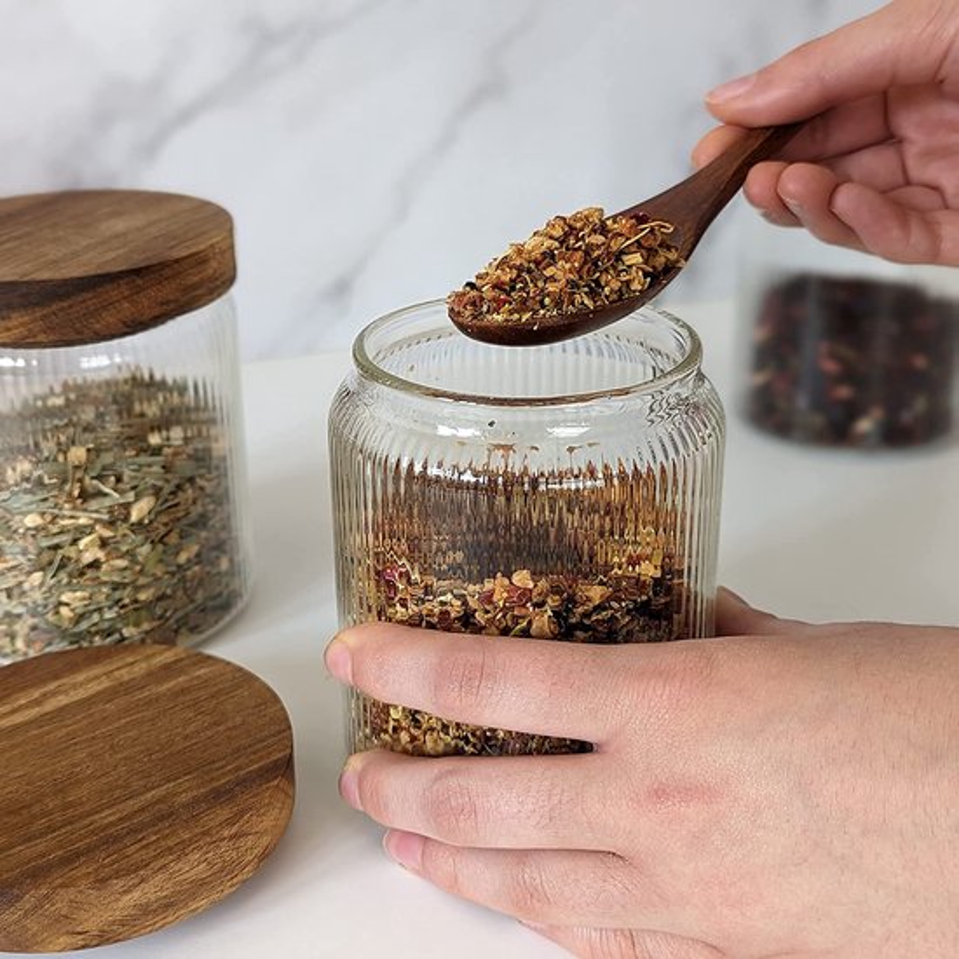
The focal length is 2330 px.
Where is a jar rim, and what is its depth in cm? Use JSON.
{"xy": [562, 398], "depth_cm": 45.6}
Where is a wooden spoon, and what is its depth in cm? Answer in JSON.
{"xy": [684, 236], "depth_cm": 54.1}
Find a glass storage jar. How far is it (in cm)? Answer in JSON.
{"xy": [522, 497], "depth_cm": 46.1}
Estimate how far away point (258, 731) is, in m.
0.497
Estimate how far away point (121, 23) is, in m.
0.687
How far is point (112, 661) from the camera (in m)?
0.522
